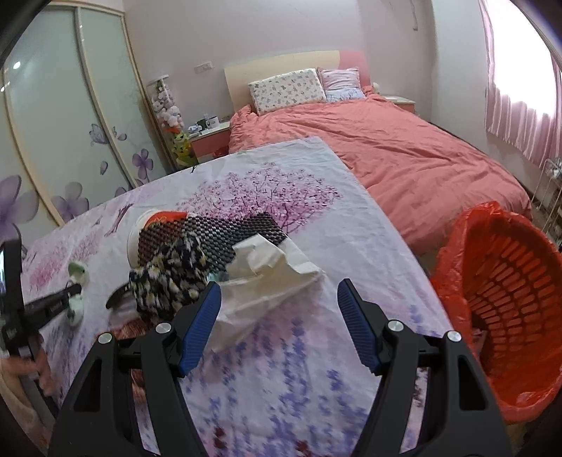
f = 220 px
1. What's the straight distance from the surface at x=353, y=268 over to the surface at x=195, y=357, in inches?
They're about 5.9 in apart.
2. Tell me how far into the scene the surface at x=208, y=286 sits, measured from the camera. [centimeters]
10.8 cm.
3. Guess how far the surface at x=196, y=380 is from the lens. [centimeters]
That's 13.0 cm.
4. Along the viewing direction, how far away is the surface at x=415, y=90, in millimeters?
The camera is 1970 mm from the surface at x=415, y=90.
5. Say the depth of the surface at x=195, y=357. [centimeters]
It's about 7.2 cm away.
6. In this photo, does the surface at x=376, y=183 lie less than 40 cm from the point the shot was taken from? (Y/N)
N.
